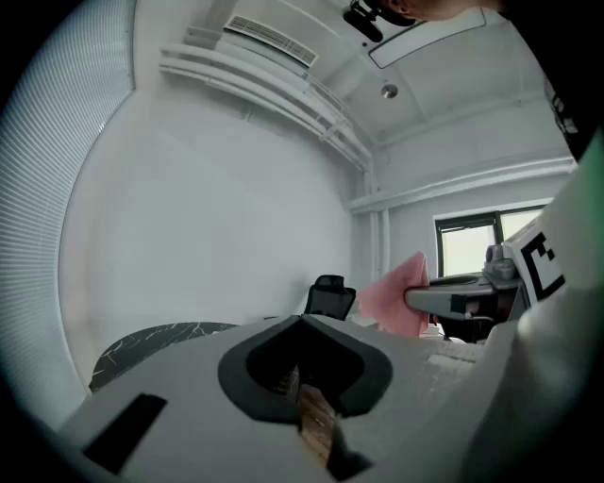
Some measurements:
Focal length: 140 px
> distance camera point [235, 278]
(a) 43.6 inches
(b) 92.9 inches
(a) 43.6 inches
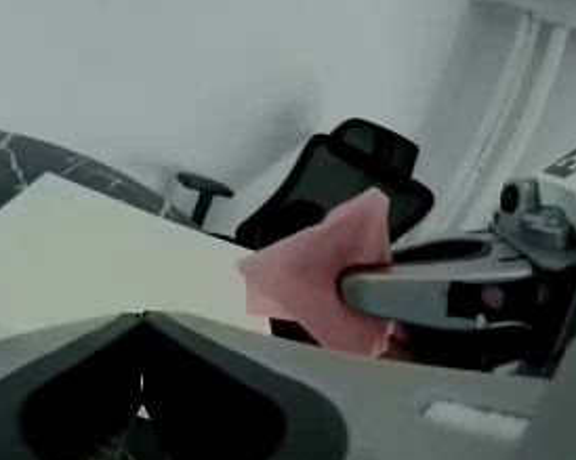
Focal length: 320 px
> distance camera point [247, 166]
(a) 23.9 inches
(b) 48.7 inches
(b) 48.7 inches
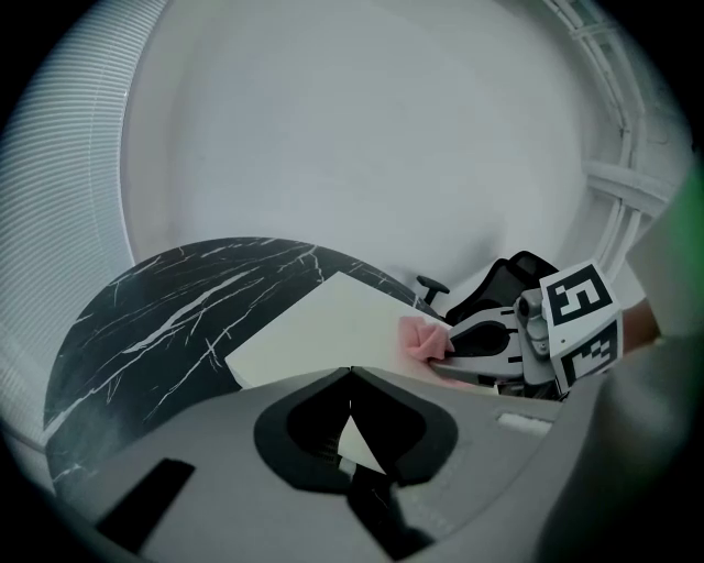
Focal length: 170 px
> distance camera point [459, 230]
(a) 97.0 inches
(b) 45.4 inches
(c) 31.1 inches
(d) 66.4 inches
(c) 31.1 inches
